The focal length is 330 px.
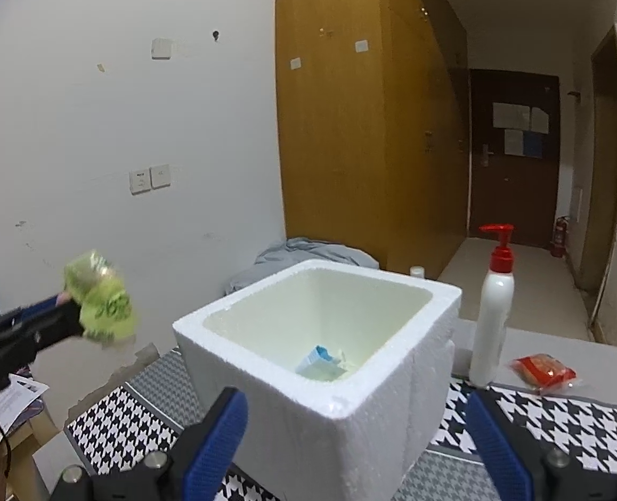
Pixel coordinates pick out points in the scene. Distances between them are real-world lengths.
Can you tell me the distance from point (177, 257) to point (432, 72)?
1.912 meters

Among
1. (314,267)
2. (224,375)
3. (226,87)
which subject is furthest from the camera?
(226,87)

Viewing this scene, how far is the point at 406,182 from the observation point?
5.344 feet

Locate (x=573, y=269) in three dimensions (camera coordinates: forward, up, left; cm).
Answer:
(227.3, -7.3, -240.5)

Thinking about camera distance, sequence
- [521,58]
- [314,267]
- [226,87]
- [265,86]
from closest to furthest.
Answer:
[314,267], [226,87], [265,86], [521,58]

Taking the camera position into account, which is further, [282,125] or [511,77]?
[511,77]

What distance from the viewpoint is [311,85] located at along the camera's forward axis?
146.8 centimetres

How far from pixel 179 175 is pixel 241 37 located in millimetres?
760

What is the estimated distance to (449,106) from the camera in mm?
2328

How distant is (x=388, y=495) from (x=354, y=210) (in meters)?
1.406

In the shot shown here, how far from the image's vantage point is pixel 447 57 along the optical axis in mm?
2201

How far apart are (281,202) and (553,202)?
10.022 ft

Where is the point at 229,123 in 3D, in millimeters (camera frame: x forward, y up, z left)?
(1385, 586, 368)

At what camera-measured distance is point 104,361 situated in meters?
0.988

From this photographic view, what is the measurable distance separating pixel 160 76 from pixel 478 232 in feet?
11.771

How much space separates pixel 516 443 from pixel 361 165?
1.471 m

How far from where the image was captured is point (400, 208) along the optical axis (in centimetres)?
160.2

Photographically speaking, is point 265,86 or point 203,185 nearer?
point 203,185

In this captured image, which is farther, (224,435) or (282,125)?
(282,125)

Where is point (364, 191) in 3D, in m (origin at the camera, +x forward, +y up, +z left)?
(1.487, 0.278, -0.251)

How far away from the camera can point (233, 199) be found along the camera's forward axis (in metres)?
1.471

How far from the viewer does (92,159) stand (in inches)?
35.76

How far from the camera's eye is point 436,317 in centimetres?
21.3
